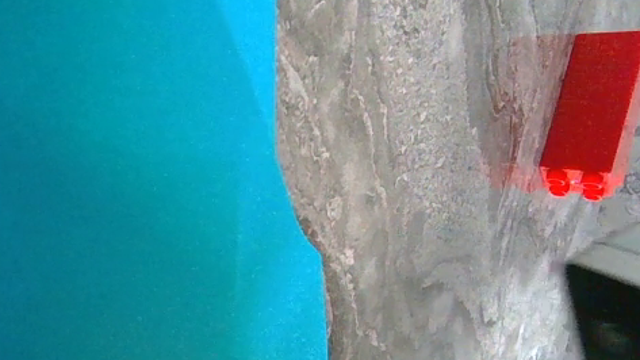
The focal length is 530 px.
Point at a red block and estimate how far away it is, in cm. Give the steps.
Pixel: (589, 140)
Endpoints: (577, 191), (614, 32)
Size in pixels = √((614 - 577)² + (191 - 32)²) = 163 px
Real size ≈ 8.2 cm
Distance from the camera = focal length × real size / size in pixels = 530 × 8.2 / 163 = 26.7 cm
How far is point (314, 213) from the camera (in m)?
0.11
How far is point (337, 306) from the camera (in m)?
0.13
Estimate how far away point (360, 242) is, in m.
0.13
